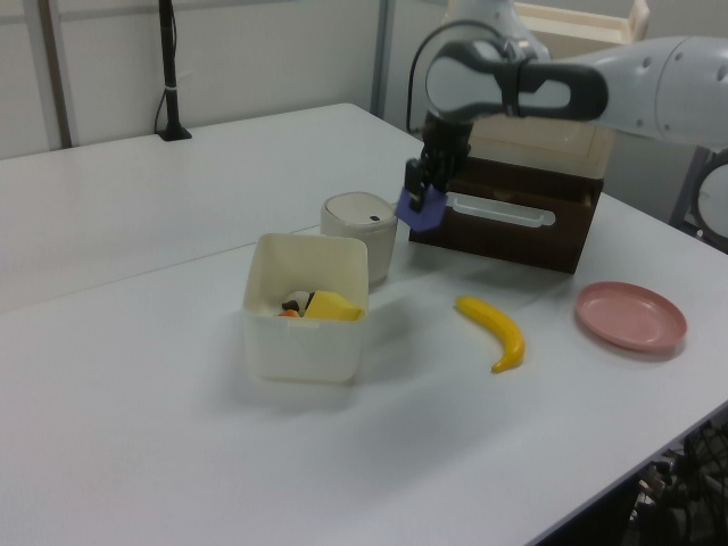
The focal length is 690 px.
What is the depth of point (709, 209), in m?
0.635
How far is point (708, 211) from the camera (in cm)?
63.7
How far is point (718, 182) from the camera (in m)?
0.624
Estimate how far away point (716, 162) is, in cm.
63.8
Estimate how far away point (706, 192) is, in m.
0.636
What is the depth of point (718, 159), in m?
0.636
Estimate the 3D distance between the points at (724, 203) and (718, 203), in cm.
0.6
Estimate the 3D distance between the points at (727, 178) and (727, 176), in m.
0.001
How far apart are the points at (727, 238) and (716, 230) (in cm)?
1.2
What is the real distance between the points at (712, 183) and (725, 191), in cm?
1.6
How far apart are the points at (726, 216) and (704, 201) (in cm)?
2.6
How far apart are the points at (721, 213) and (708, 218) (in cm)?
1.8
